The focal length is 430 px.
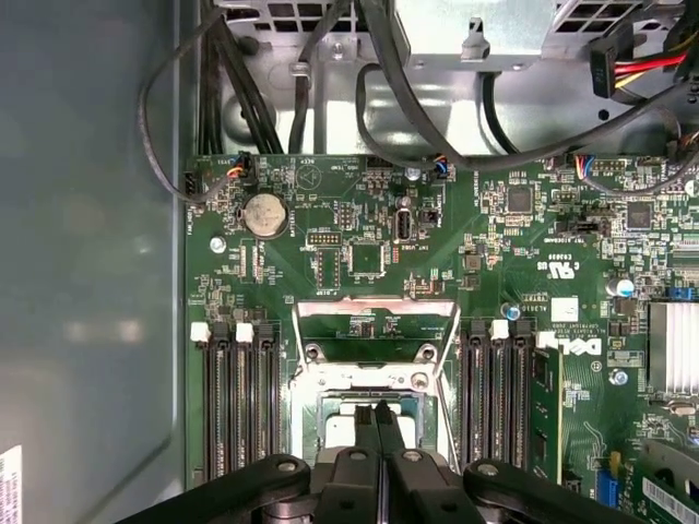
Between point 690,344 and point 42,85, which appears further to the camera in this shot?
point 690,344

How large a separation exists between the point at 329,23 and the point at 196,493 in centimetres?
19.6

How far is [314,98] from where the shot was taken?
226 millimetres

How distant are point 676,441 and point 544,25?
0.668 ft

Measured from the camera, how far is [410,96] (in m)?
0.15

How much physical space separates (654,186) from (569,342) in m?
0.08

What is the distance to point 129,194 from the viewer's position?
165 mm

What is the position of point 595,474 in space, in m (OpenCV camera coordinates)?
(0.122, 0.100, 0.210)

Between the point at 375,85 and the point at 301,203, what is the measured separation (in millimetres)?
74

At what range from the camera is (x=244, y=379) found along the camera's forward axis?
0.682 feet

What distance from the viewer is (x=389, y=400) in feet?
0.67

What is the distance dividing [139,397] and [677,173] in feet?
0.84

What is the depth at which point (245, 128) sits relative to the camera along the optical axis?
0.23m

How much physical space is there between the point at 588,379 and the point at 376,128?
0.537 feet

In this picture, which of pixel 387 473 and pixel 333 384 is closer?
pixel 387 473

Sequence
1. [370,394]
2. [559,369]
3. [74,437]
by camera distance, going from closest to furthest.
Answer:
[74,437], [559,369], [370,394]

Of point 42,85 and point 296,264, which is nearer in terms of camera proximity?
point 42,85

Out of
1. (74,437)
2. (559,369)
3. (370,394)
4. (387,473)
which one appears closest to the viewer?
(387,473)

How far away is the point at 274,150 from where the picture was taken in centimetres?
22.0

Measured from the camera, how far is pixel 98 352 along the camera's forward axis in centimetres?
14.4

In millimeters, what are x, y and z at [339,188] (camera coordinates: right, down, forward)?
(-4, -40, 210)

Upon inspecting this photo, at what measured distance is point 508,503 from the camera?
0.10m

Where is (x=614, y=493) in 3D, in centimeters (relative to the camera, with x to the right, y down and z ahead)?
(12.5, 10.4, 20.0)
